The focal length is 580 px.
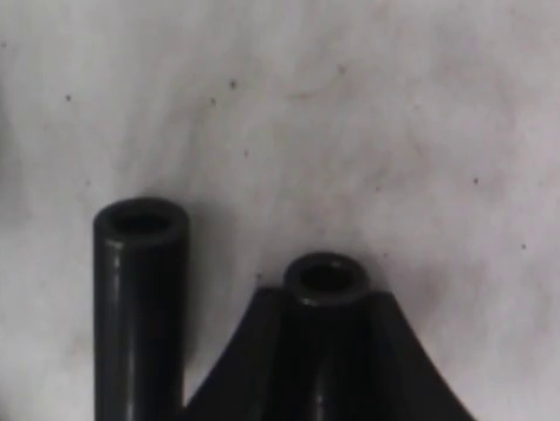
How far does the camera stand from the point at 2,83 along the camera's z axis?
0.105 metres

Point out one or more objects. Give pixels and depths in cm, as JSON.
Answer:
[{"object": "sleeve", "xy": [321, 366], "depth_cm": 10.2}, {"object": "worktop", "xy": [449, 81], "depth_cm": 10.7}]

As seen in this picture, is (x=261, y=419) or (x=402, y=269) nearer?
(x=261, y=419)

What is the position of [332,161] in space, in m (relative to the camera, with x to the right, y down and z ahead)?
(0.010, -0.010, 0.113)

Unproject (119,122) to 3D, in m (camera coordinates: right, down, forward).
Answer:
(-0.029, -0.016, 0.109)

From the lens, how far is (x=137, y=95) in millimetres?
107

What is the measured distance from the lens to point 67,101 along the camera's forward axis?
107 mm

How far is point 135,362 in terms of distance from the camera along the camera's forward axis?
105 millimetres

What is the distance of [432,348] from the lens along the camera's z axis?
130mm

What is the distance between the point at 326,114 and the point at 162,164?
3.3cm

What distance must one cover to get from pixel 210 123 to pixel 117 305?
3.6 centimetres

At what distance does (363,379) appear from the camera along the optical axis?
4.17 inches

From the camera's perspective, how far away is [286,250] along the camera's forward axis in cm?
11.9

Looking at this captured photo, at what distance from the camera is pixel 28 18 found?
0.101 metres

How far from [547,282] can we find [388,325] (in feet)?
0.149

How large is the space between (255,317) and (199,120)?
0.037m
